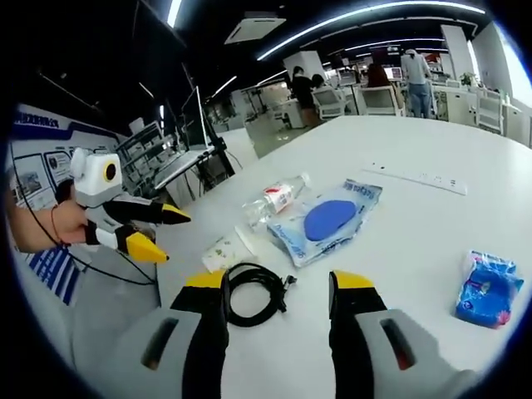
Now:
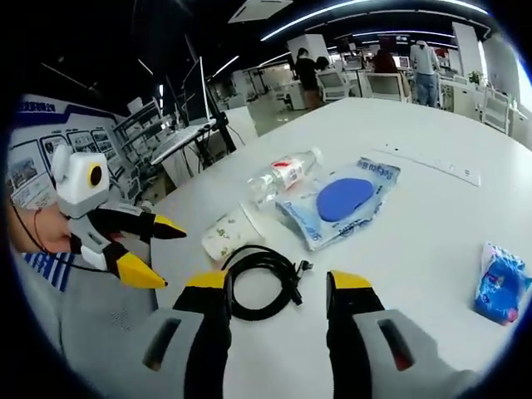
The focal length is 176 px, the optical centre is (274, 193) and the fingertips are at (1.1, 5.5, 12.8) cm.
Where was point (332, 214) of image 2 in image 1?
[317, 234]
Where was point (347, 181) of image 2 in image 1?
[331, 203]
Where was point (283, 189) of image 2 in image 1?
[274, 213]
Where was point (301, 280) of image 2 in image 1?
[287, 292]
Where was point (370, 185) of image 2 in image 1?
[353, 206]
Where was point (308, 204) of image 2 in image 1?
[296, 226]
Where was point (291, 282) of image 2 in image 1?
[278, 293]
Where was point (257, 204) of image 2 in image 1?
[251, 227]
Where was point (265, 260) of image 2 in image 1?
[257, 276]
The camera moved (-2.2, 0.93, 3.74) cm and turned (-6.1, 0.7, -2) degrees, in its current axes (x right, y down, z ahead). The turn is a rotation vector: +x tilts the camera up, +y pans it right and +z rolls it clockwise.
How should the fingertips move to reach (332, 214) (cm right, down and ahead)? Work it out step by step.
In image 1: (317, 234)
Lens distortion: too large to triangulate
Depth by eye: about 25.7 cm
Right of the camera: about 8.8 cm
Down from the camera: about 3.2 cm
From the fingertips = (right, down, depth) - fingertips = (8.8, 3.2, 25.7) - (1.1, 5.5, 12.8) = (7.7, -2.3, 12.9) cm
Would closing now pinch that exact spot? no
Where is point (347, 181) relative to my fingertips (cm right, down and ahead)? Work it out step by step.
In image 1: (331, 203)
Lens distortion: too large to triangulate
Depth by eye: about 30.1 cm
Right of the camera: about 13.1 cm
Down from the camera: about -2.1 cm
From the fingertips = (right, down, depth) - fingertips = (13.1, -2.1, 30.1) - (1.1, 5.5, 12.8) = (12.0, -7.6, 17.3) cm
Would closing now pinch that exact spot? no
